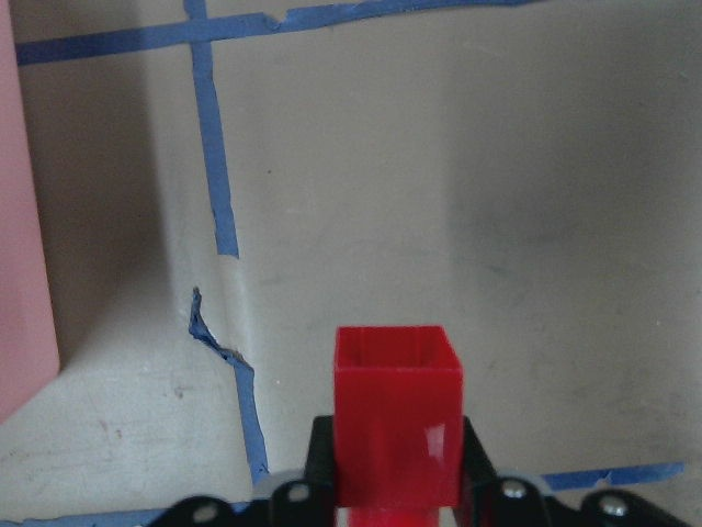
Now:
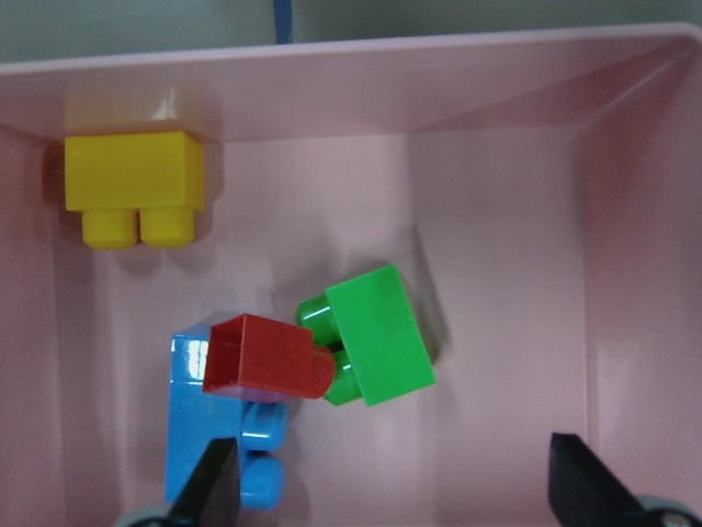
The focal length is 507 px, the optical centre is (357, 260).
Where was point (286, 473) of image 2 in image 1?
out of view
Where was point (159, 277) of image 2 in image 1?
out of view
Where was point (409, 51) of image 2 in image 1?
out of view
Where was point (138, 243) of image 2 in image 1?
out of view
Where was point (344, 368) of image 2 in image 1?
out of view
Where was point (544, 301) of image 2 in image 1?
out of view
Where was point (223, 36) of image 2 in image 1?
out of view
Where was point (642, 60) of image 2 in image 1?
out of view
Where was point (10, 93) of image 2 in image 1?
out of view
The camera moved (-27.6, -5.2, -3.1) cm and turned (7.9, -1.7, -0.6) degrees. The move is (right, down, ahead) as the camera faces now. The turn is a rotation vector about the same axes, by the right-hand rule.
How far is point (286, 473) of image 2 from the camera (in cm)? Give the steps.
In image 1: out of view, so can't triangulate
Estimated depth ≈ 28.9 cm
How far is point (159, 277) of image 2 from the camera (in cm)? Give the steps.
In image 1: out of view, so can't triangulate
Estimated depth ≈ 29.1 cm
